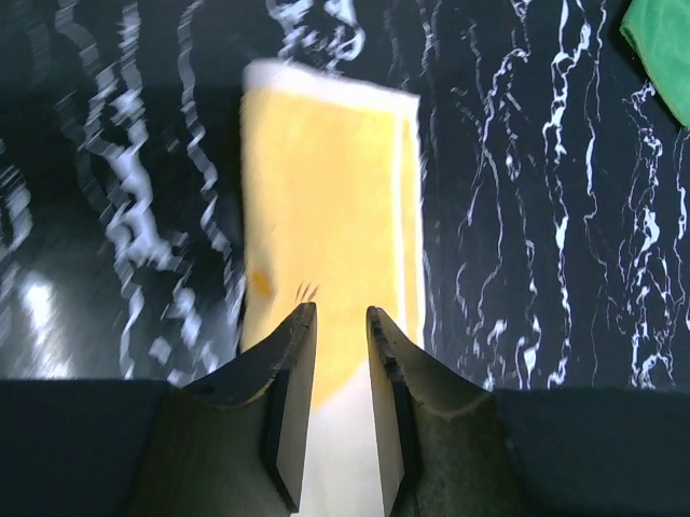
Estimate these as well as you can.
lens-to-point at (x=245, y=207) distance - 23 centimeters.
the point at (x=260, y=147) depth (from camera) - 22 centimeters.
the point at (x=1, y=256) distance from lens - 20 centimeters.
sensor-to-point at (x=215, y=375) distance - 8 centimeters.
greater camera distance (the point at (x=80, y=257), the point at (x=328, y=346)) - The point at (x=328, y=346).
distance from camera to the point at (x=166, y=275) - 23 centimeters.
